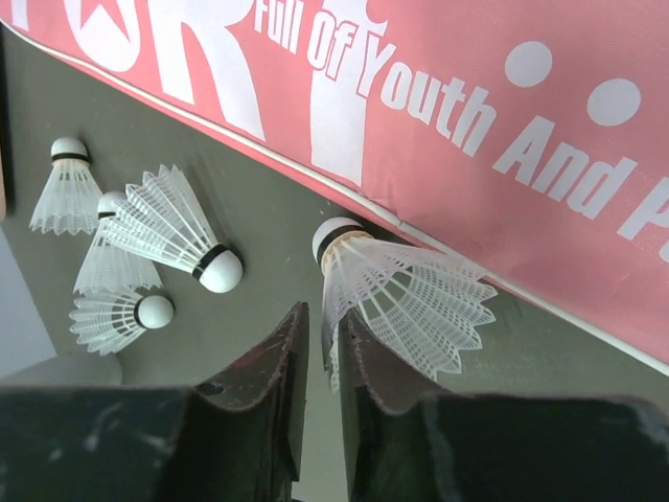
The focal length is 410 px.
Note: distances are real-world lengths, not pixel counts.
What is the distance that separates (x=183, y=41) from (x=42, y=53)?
247mm

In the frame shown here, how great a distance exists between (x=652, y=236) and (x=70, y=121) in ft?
1.386

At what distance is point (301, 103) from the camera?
168 mm

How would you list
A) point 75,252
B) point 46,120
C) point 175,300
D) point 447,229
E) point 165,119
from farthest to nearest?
1. point 75,252
2. point 46,120
3. point 175,300
4. point 165,119
5. point 447,229

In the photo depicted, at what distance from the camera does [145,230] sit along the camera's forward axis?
234 mm

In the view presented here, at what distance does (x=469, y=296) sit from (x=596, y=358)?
4.7 centimetres

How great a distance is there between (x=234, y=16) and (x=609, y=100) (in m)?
0.149

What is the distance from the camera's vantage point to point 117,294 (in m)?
0.338

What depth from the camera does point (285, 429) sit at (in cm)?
6.9

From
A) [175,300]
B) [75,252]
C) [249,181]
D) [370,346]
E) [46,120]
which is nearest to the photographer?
[370,346]

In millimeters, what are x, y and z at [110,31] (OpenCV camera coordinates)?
(-135, -134, 243)

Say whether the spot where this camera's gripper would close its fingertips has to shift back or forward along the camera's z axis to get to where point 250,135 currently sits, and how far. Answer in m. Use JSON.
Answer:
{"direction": "forward", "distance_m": 0.053}

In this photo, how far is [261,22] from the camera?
0.167 m

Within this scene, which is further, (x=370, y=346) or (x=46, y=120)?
(x=46, y=120)

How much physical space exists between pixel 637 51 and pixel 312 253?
15.3 centimetres

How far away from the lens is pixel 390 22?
5.17 inches

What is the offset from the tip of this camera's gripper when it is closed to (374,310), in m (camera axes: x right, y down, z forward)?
(0.019, 0.001, 0.008)

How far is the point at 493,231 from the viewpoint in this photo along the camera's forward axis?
0.444 feet

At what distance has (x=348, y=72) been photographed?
14.7 centimetres

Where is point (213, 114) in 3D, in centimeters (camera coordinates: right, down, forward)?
(-6.3, -7.3, 21.3)

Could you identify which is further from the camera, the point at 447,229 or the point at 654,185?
the point at 447,229

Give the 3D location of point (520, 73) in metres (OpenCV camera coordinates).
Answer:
(0.052, -0.051, 0.114)

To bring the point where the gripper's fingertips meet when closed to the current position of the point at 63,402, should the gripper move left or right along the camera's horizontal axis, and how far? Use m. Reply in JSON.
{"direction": "left", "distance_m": 0.019}

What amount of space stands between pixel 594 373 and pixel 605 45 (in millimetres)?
105

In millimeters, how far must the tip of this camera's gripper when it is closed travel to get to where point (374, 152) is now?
62

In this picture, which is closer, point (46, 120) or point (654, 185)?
point (654, 185)

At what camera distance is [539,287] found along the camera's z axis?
0.133 metres
